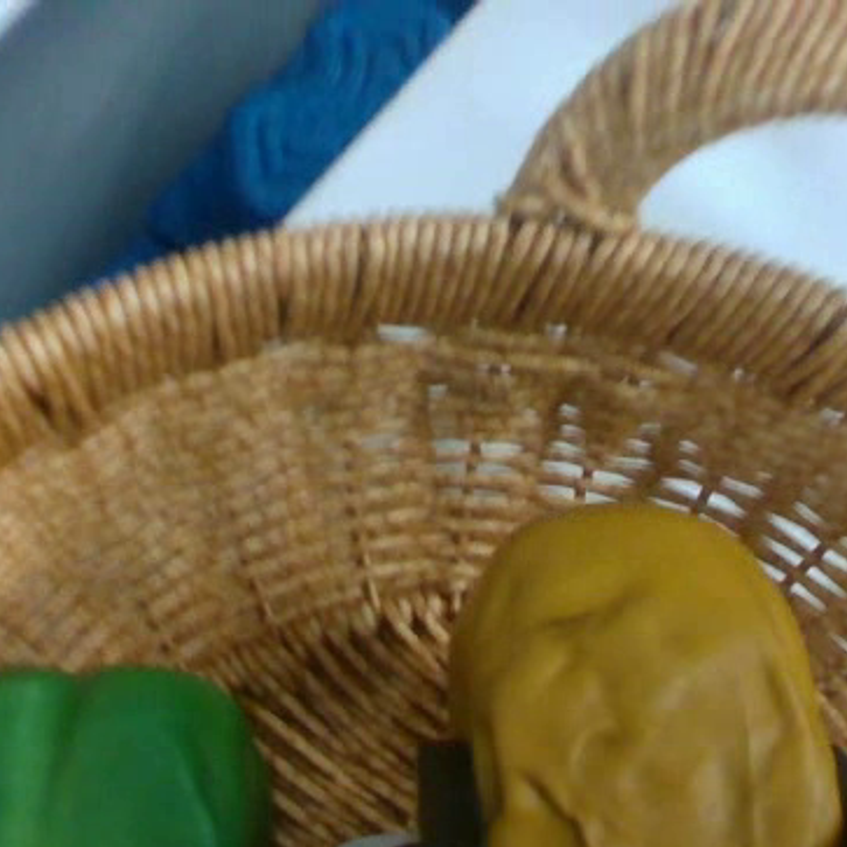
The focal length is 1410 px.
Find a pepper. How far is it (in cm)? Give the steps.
Location: (635, 701)
Opposite edges: (479, 796), (831, 752)
Size in pixels = √((831 - 479)² + (796 - 752)²) = 355 px
Real size ≈ 3.9 cm
Depth = focal length × real size / size in pixels = 1410 × 3.9 / 355 = 15.5 cm
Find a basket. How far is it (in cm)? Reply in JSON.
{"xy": [246, 465], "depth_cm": 25.3}
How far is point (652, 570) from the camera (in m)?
0.165
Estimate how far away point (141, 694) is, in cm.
21.3
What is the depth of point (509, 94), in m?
0.317
